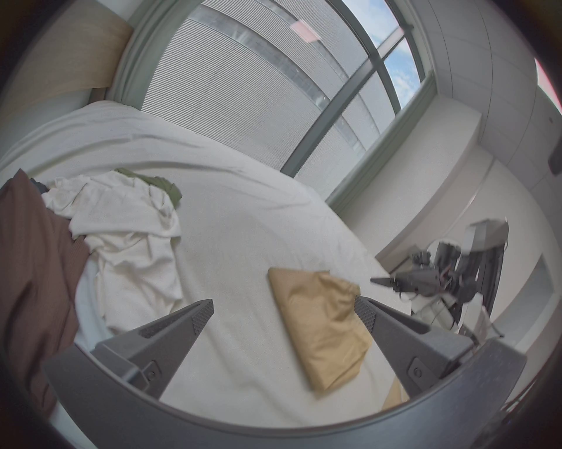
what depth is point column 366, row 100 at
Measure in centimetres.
113.7 cm
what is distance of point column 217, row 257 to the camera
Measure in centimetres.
27.3 cm
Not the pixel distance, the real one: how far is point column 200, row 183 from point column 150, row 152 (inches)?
8.0 in
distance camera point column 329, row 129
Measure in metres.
1.263 m
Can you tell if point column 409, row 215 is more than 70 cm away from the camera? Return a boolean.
true
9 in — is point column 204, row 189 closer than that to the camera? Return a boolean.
false
